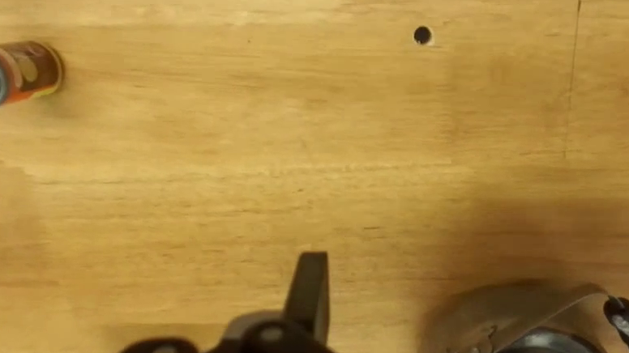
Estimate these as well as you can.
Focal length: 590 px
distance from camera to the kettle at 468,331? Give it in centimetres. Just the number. 30.9
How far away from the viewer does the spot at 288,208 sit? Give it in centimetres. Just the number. 35.0
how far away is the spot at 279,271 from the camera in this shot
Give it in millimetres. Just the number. 363
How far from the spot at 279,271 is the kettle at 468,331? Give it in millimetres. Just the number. 120
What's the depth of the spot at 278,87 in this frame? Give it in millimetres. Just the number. 329
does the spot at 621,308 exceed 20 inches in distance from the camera Nope.
